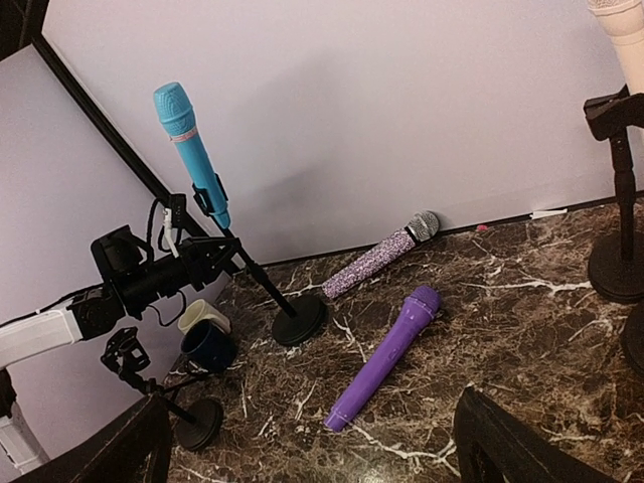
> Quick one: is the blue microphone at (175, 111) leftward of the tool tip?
yes
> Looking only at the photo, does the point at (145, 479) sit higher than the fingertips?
No.
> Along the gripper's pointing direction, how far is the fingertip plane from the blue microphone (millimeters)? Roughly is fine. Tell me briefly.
Approximately 332 mm.
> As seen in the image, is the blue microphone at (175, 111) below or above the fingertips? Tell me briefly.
The blue microphone at (175, 111) appears above the fingertips in the image.
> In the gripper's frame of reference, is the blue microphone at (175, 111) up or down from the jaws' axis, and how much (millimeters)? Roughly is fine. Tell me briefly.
It's 69 mm up in the gripper's frame.
